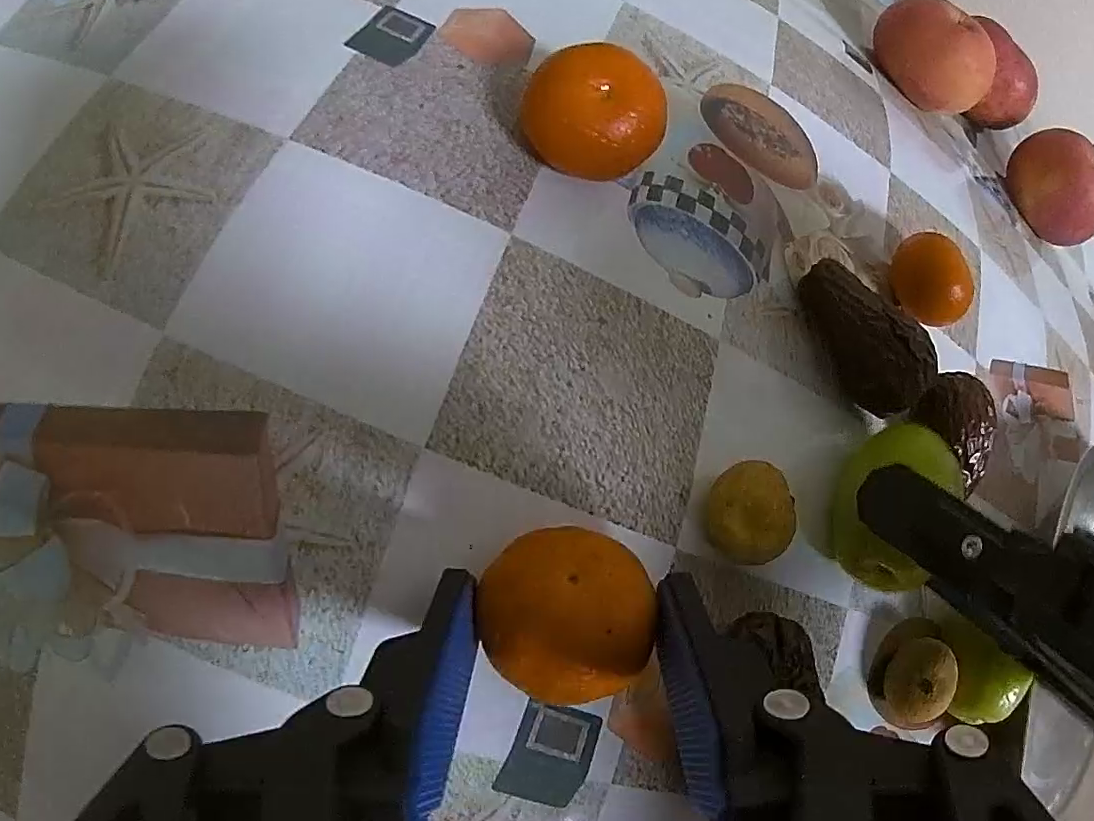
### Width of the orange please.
3.4 cm

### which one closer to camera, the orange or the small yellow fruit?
the orange

